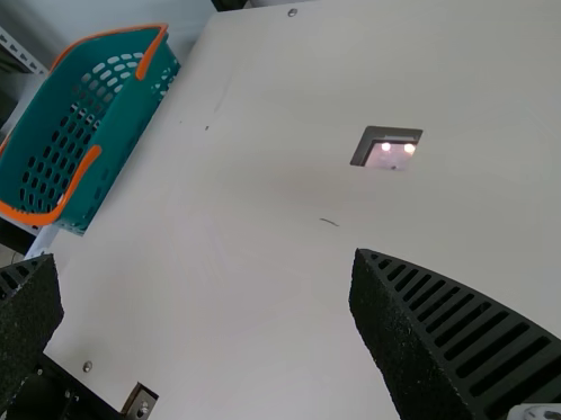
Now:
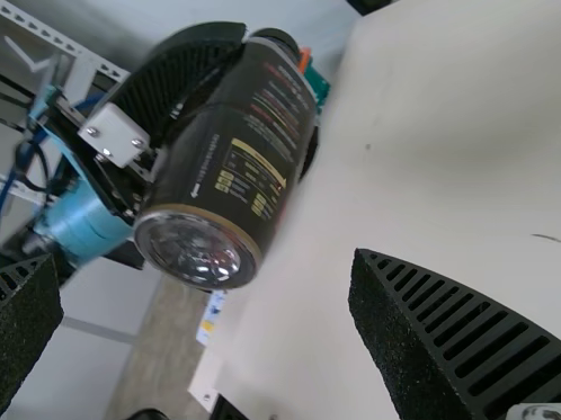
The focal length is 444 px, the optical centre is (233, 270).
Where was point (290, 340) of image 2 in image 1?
[112, 293]
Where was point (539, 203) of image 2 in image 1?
[327, 196]
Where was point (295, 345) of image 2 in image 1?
[117, 297]
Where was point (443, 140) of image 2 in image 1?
[267, 135]
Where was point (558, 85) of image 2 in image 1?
[350, 111]
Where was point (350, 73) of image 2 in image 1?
[200, 60]
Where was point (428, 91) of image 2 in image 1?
[262, 92]
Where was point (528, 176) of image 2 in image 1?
[323, 174]
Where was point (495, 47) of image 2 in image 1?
[314, 71]
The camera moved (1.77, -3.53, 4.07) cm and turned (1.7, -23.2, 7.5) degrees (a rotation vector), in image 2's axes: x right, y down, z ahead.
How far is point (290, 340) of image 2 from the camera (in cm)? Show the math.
Match in image 1: (112, 293)
Lens distortion: small
With the camera's turn undone = (112, 293) rotated by (-1.7, 23.2, -7.5) degrees = (299, 309)
Disparity in y = 309 − 340 = -31 px
Pixels from centre = 309 − 270 = 39 px
Depth = (focal length × move down − pixels from centre × move ahead) ÷ disparity = (444 × (-3.53) − 39 × 4.07) ÷ (-31) = (-1567.32 − 158.73) ÷ (-31) = -1726.05 ÷ (-31) = 55.7 cm
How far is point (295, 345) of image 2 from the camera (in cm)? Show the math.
Match in image 1: (117, 297)
Lens distortion: small
With the camera's turn undone = (117, 297) rotated by (-1.7, 23.2, -7.5) degrees = (305, 313)
Disparity in y = 313 − 345 = -32 px
Pixels from centre = 313 − 270 = 43 px
Depth = (focal length × move down − pixels from centre × move ahead) ÷ disparity = (444 × (-3.53) − 43 × 4.07) ÷ (-32) = (-1567.32 − 175.01) ÷ (-32) = -1742.33 ÷ (-32) = 54.4 cm
